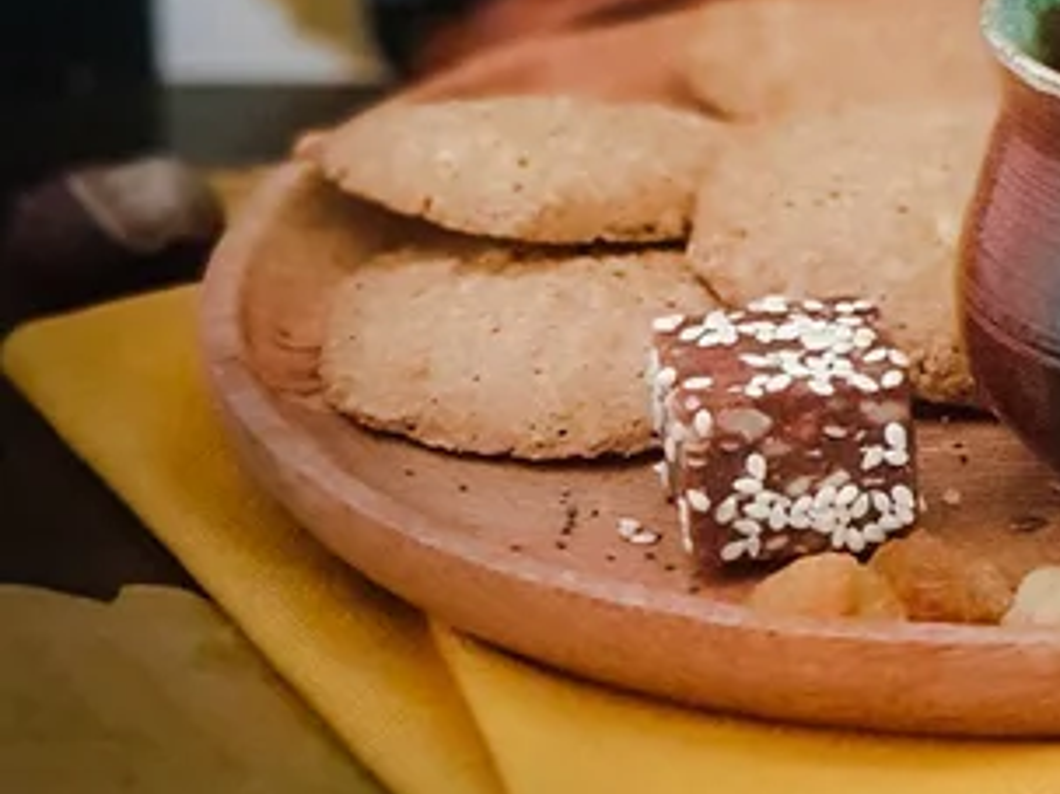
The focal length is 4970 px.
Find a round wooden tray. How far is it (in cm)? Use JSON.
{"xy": [1002, 508], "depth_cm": 71.8}
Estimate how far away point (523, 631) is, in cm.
67.7
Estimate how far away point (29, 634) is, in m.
0.704
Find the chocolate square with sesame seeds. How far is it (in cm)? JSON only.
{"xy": [781, 431], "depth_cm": 68.9}
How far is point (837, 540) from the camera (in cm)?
69.4
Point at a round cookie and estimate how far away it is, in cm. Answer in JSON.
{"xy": [526, 166], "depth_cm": 78.0}
